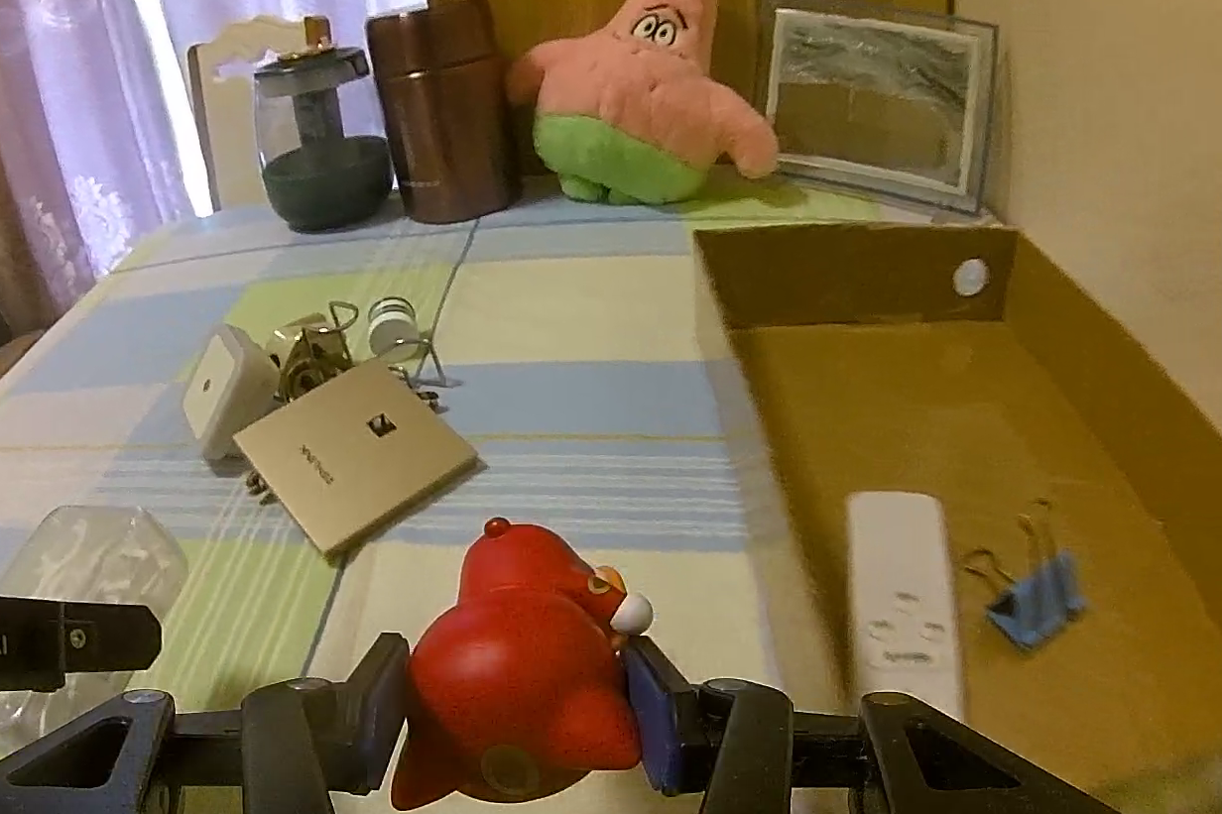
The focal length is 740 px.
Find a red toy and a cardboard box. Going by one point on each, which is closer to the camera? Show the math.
Red toy: at (519, 698), depth ≈ 11.6 cm
Cardboard box: at (999, 399), depth ≈ 33.6 cm
Comparison: 11.6 < 33.6
Answer: red toy
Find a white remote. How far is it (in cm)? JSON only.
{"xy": [900, 568], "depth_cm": 24.1}
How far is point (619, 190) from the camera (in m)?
0.579
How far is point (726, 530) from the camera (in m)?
0.300
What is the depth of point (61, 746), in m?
0.072
